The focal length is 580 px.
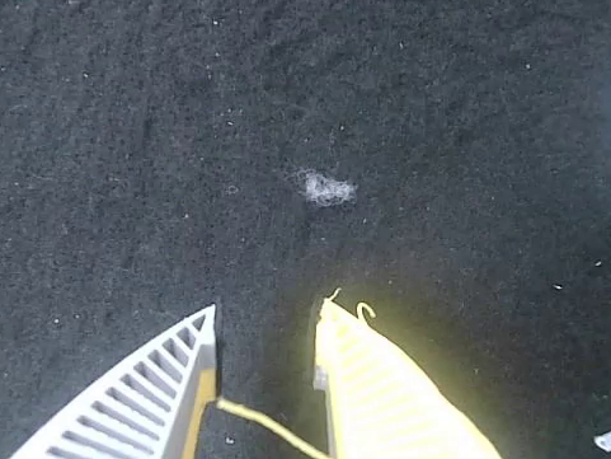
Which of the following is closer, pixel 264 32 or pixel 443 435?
pixel 443 435

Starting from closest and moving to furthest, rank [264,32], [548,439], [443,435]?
1. [443,435]
2. [548,439]
3. [264,32]

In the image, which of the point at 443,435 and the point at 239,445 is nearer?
the point at 443,435

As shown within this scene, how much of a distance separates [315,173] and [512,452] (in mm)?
85

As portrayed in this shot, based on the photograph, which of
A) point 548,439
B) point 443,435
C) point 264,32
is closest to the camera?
point 443,435

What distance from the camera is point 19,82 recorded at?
170 millimetres

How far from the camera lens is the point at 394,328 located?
0.149 m

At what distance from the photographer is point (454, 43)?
166 millimetres

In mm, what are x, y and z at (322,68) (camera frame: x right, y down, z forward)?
(5, -46, 166)

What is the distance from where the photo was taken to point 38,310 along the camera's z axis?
0.153 metres

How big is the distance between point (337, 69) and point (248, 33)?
1.12 inches

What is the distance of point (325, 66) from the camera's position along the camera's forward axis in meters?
0.166

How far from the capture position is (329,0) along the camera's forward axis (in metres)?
0.171

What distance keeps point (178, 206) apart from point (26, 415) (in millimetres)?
67

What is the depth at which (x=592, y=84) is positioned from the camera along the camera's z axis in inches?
6.36

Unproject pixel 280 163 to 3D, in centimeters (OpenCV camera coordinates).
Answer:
(-0.7, -1.8, 16.0)

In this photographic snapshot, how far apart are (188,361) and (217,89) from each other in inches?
3.43

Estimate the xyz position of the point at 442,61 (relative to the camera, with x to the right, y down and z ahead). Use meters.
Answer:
(0.038, -0.047, 0.165)

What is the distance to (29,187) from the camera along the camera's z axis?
0.162 metres

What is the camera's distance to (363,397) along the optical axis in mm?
102

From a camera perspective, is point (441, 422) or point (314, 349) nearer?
point (441, 422)

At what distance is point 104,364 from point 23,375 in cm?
2.2

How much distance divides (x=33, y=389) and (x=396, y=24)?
0.141 meters
